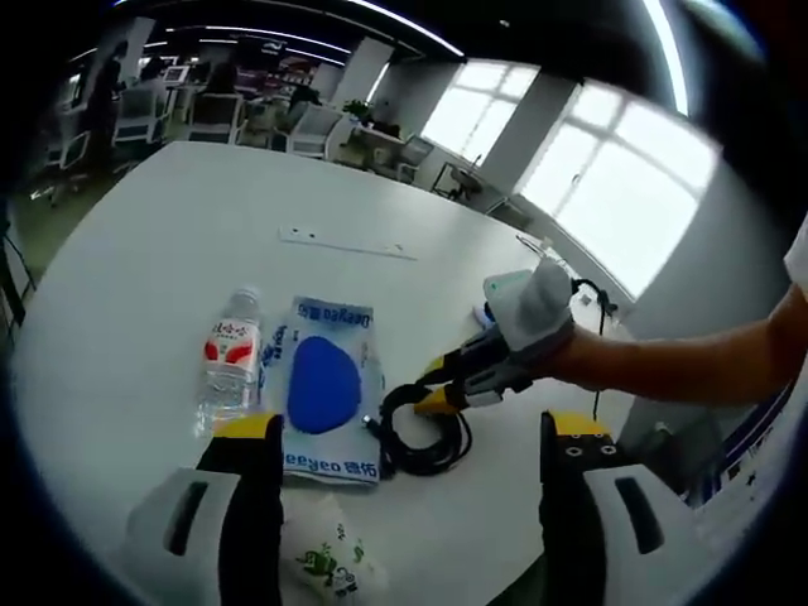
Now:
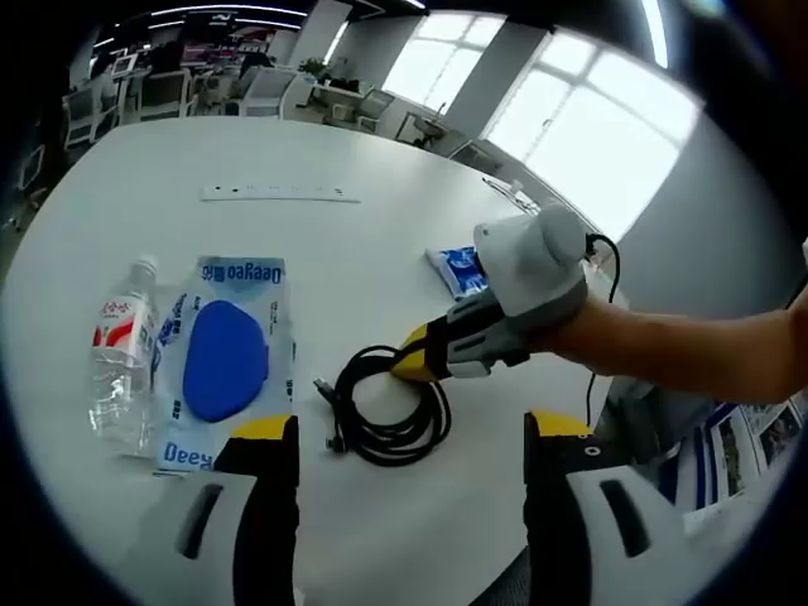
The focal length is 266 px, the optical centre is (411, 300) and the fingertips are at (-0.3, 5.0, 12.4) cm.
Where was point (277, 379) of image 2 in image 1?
[369, 403]
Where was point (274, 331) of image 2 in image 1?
[365, 366]
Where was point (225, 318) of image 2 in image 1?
[322, 351]
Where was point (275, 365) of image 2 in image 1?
[367, 393]
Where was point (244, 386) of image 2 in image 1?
[340, 408]
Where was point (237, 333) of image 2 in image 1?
[333, 365]
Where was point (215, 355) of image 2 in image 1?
[316, 380]
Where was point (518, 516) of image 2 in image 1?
[532, 519]
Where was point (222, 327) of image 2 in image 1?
[320, 358]
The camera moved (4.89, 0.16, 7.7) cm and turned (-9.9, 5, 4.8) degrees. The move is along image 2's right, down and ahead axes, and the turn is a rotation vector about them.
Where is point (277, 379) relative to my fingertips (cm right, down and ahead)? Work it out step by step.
Match in image 1: (369, 403)
Lens distortion: too large to triangulate
Depth: about 18.9 cm
Right of the camera: about -10.9 cm
Down from the camera: about 6.4 cm
Offset = (right, down, depth) - fingertips = (-10.9, 6.4, 18.9) - (-0.3, 5.0, 12.4) = (-10.6, 1.4, 6.5) cm
Would the fingertips close on that exact spot? no
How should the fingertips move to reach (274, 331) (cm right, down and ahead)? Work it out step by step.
Match in image 1: (365, 366)
Lens distortion: too large to triangulate
Depth: about 21.7 cm
Right of the camera: about -12.4 cm
Down from the camera: about 2.8 cm
Offset = (right, down, depth) - fingertips = (-12.4, 2.8, 21.7) - (-0.3, 5.0, 12.4) = (-12.1, -2.2, 9.3) cm
Would the fingertips close on that exact spot? no
